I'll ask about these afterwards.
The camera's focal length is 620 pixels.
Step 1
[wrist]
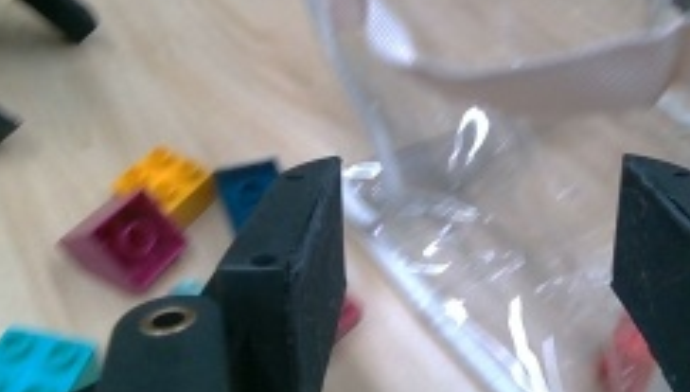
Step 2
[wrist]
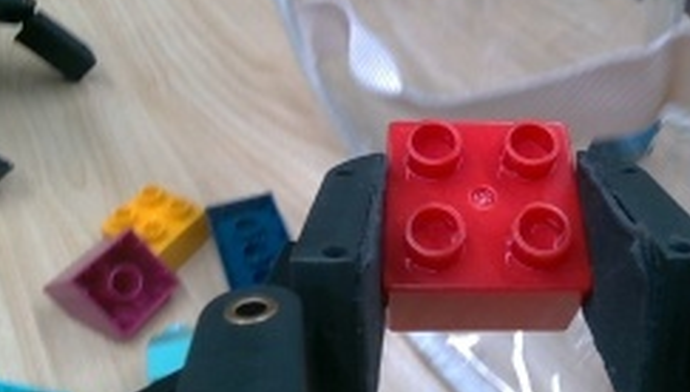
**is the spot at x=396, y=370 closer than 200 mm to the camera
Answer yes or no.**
No.

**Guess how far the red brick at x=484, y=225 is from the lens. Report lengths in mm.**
Approximately 97 mm.

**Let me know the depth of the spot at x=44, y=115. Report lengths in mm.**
Approximately 367 mm.

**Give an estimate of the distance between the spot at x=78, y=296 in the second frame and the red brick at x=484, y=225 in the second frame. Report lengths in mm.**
Approximately 200 mm.

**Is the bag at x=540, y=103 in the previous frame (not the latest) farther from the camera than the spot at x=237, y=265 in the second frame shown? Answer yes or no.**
No.

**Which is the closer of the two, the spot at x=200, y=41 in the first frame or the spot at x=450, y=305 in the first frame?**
The spot at x=450, y=305 in the first frame.

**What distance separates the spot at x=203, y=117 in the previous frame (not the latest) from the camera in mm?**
Approximately 353 mm.

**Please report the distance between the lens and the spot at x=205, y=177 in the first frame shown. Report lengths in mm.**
Approximately 296 mm.

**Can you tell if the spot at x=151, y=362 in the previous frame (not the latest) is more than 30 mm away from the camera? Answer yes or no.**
Yes.

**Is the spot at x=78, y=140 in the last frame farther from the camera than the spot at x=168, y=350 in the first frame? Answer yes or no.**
Yes.

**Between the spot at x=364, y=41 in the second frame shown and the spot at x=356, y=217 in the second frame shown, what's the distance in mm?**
Approximately 158 mm.

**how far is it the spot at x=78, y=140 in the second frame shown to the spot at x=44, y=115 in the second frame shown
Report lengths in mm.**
Approximately 33 mm.

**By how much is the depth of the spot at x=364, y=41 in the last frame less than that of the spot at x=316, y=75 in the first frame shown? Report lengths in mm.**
158 mm.

